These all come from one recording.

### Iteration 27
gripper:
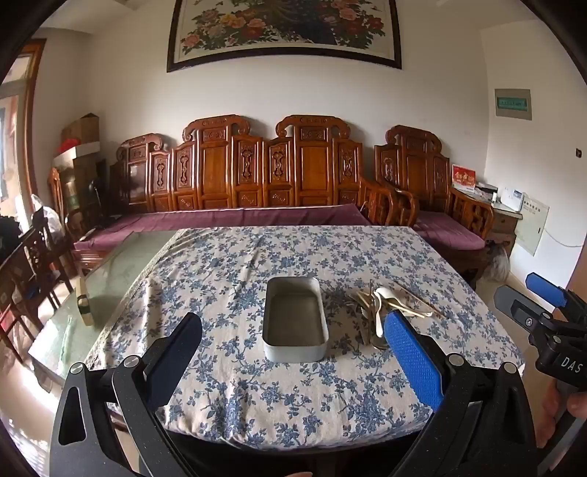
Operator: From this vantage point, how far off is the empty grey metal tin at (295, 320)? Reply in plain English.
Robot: The distance between the lens and the empty grey metal tin at (295, 320) is 488 mm.
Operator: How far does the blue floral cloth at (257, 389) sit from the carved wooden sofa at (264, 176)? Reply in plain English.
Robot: The carved wooden sofa at (264, 176) and the blue floral cloth at (257, 389) sit about 1384 mm from each other.
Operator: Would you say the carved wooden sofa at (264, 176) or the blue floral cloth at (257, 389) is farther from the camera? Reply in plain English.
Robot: Of the carved wooden sofa at (264, 176) and the blue floral cloth at (257, 389), the more remote from the camera is the carved wooden sofa.

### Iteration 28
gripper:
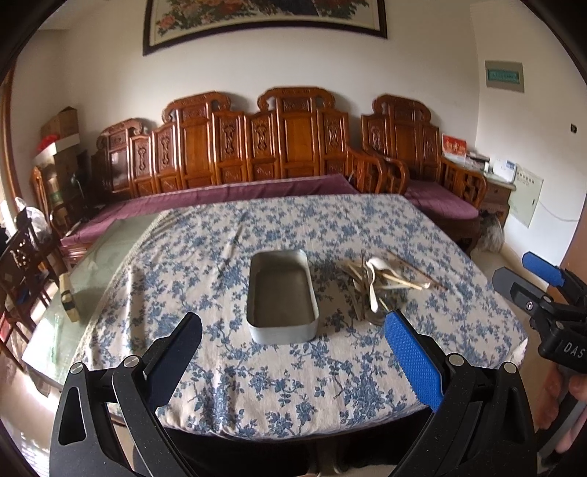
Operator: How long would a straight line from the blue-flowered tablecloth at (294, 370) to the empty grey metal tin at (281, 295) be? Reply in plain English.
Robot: The estimated distance from the empty grey metal tin at (281, 295) to the blue-flowered tablecloth at (294, 370) is 173 mm.
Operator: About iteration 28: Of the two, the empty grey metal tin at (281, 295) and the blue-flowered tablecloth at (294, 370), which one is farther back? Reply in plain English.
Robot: Comparing the empty grey metal tin at (281, 295) with the blue-flowered tablecloth at (294, 370), the object at greater depth is the empty grey metal tin.
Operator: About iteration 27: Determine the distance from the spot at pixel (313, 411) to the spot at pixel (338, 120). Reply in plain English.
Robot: The actual distance between the spot at pixel (313, 411) and the spot at pixel (338, 120) is close to 1608 mm.

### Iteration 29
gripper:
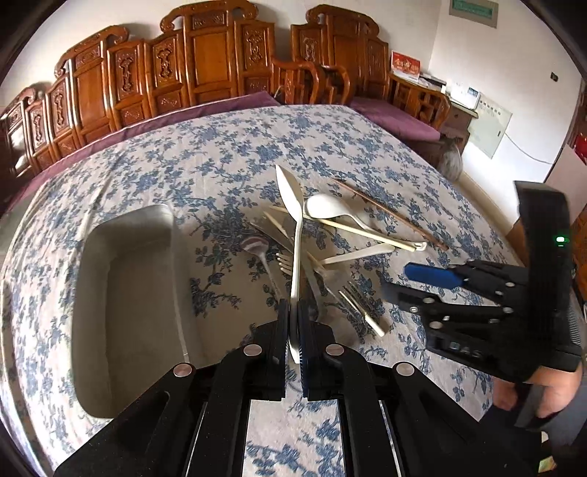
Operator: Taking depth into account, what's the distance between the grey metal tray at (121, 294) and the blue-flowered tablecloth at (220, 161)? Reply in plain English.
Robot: Taking depth into account, the grey metal tray at (121, 294) and the blue-flowered tablecloth at (220, 161) are 270 mm apart.
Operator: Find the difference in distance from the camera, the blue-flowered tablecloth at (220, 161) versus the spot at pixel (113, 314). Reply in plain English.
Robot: The blue-flowered tablecloth at (220, 161) is farther from the camera than the spot at pixel (113, 314) by 180 mm.
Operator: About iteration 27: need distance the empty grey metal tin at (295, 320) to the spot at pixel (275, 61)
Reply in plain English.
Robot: The segment joining the empty grey metal tin at (295, 320) and the spot at pixel (275, 61) has a length of 1665 mm.
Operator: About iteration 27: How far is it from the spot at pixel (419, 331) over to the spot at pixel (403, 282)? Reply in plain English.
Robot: Measured point to point, the spot at pixel (419, 331) and the spot at pixel (403, 282) are 191 mm apart.
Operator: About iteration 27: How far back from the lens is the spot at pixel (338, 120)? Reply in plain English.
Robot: The depth at the spot at pixel (338, 120) is 1371 mm.
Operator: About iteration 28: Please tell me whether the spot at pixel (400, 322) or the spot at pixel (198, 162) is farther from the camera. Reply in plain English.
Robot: Of the pair the spot at pixel (400, 322) and the spot at pixel (198, 162), the one farther out is the spot at pixel (198, 162).
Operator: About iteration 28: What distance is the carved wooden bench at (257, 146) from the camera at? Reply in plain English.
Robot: The depth of the carved wooden bench at (257, 146) is 1378 mm.
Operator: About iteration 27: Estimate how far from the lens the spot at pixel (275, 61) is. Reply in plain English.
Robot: The photo places the spot at pixel (275, 61) at a depth of 1195 mm.
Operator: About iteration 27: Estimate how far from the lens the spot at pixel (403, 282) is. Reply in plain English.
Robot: The z-distance from the camera to the spot at pixel (403, 282) is 603 mm.
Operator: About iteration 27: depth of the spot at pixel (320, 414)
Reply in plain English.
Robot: The spot at pixel (320, 414) sits 293 mm from the camera.
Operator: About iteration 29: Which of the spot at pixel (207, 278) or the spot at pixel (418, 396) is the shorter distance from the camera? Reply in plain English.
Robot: Of the spot at pixel (207, 278) and the spot at pixel (418, 396), the one in front from the camera's view is the spot at pixel (418, 396).
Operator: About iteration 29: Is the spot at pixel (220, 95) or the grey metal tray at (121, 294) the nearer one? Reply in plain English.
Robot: Measured from the camera, the closer of the spot at pixel (220, 95) and the grey metal tray at (121, 294) is the grey metal tray at (121, 294).
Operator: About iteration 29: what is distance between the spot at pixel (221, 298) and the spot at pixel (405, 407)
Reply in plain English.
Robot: A string stretched from the spot at pixel (221, 298) to the spot at pixel (405, 407) would measure 196 mm.
